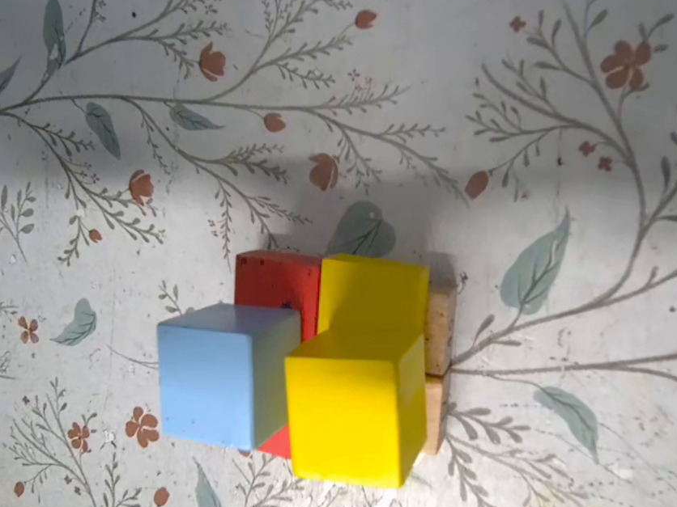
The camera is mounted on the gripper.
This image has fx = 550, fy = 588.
[INFO] light-blue cube pixel: 216,374
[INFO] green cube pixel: not in the image
[INFO] yellow cube in frame: 1
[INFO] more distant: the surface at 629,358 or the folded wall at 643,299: folded wall not visible
[INFO] distant one of the surface at 279,44, the surface at 667,141: the surface at 279,44
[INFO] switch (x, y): no switch visible
